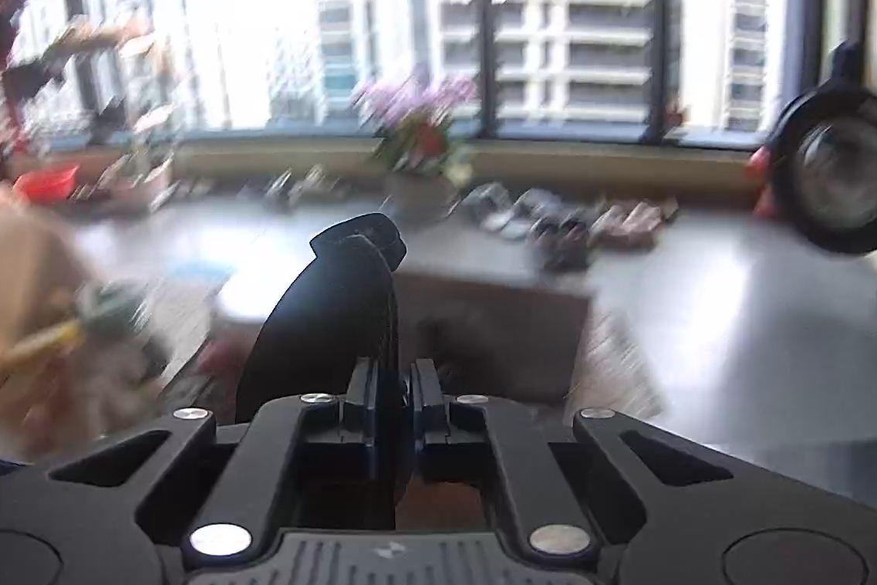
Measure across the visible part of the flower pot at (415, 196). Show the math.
Actual size: about 25.0 cm
Opposite edges: (387, 196), (455, 200)
Apparent size = sqrt((455 - 387)^2 + (200 - 196)^2) = 68 px
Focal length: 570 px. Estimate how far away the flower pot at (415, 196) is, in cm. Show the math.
Depth = focal length * actual size / apparent size = 570 * 25.0 / 68 = 209.6 cm
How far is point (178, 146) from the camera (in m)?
2.553
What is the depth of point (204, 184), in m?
2.540
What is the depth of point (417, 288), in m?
0.502
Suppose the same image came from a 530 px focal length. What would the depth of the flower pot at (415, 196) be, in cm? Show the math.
Depth = focal length * actual size / apparent size = 530 * 25.0 / 68 = 194.9 cm
